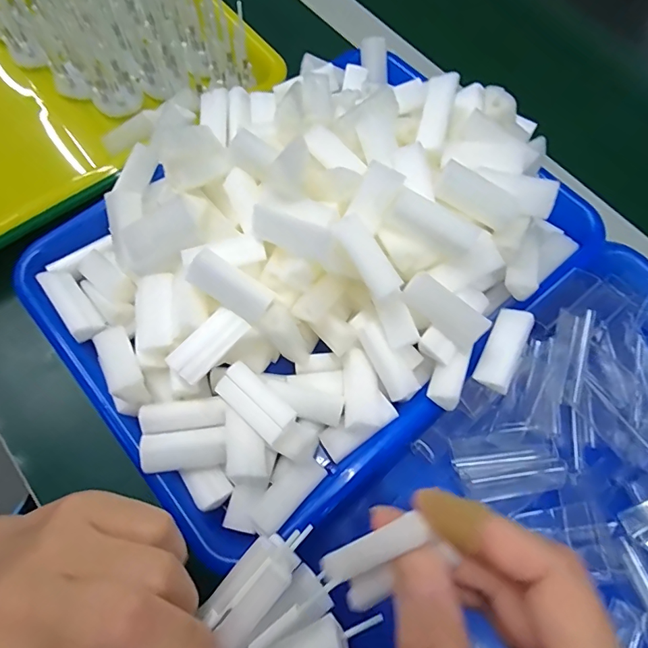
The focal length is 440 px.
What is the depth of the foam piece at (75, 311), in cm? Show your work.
Edges: (44, 271), (92, 338)
Real span ≈ 5.0 cm
Apparent span = √((92 − 44)² + (338 − 271)²) = 82 px
Depth = focal length × real span / apparent span = 440 × 5.0 / 82 = 26.8 cm
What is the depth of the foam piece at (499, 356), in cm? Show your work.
Edges: (521, 310), (488, 387)
Real span ≈ 4.7 cm
Apparent span = √((521 − 488)² + (387 − 310)²) = 84 px
Depth = focal length × real span / apparent span = 440 × 4.7 / 84 = 24.6 cm
